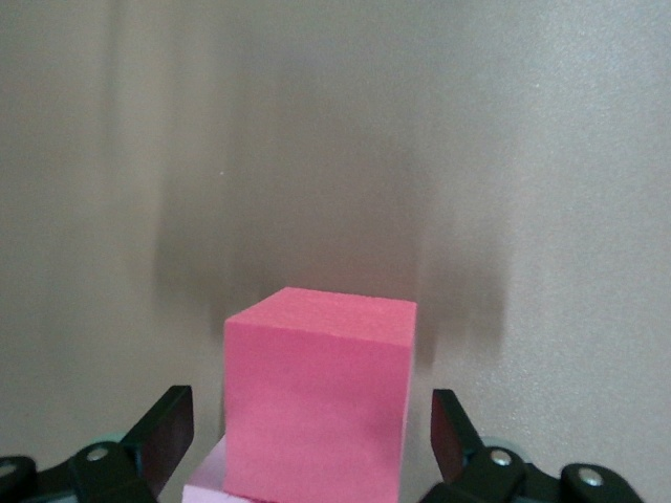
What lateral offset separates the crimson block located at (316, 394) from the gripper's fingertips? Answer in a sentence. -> I'd say 0.4 cm to the right.
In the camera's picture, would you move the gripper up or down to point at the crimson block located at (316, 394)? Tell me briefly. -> Up, in its own frame.
